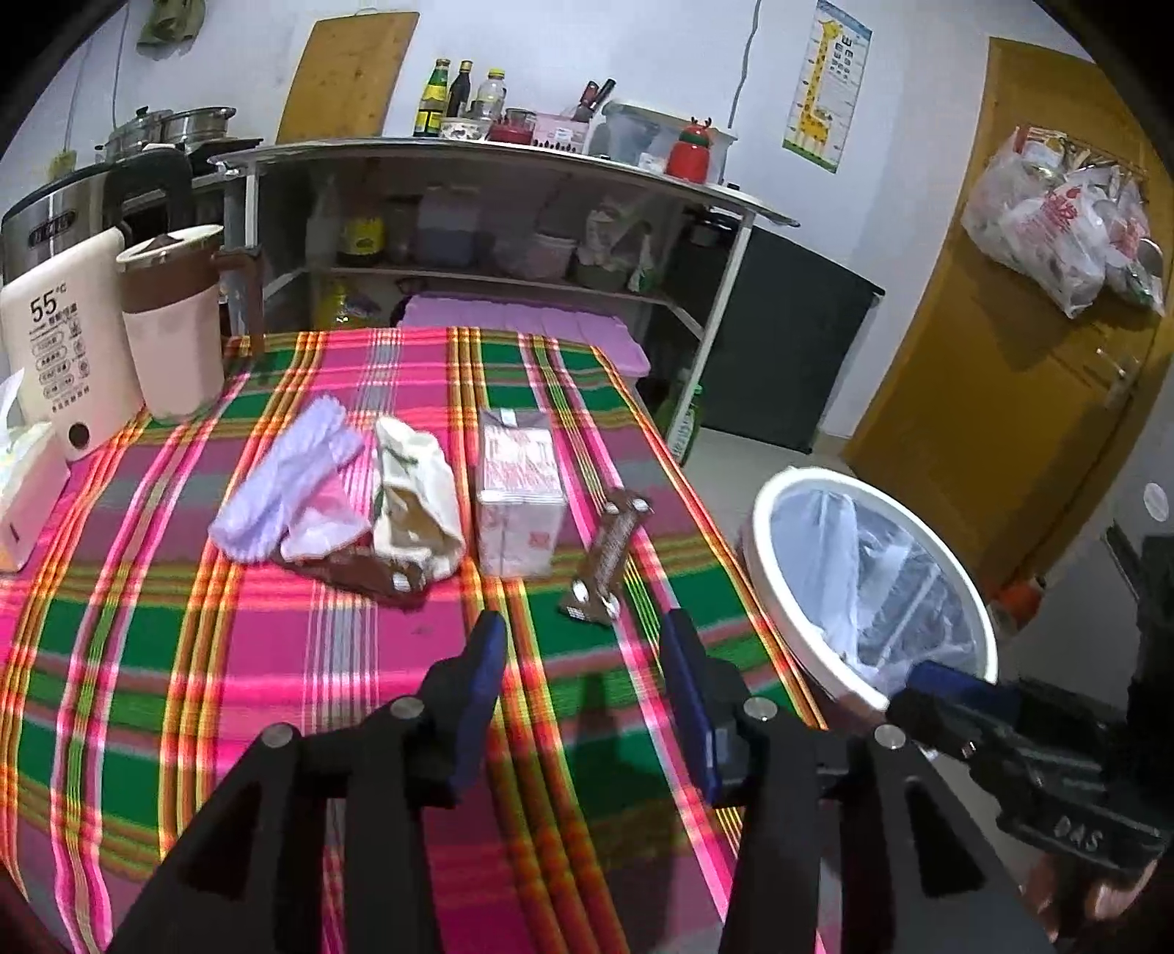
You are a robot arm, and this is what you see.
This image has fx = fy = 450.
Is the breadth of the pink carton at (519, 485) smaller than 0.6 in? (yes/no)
No
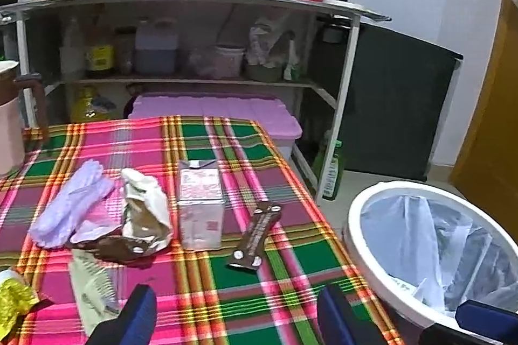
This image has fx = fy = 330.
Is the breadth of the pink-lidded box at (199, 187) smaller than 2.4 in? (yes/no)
Yes
